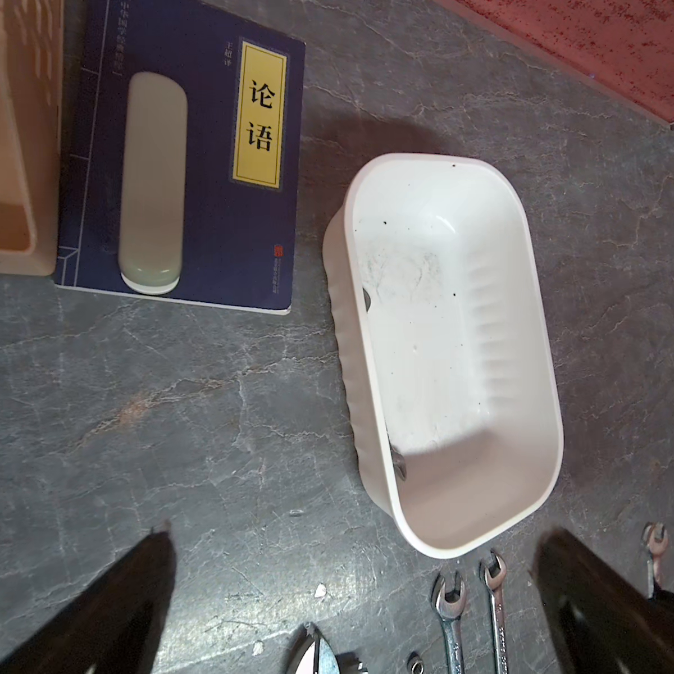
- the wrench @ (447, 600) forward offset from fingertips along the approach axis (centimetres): 12
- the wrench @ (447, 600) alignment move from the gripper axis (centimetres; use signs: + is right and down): [+8, +24]
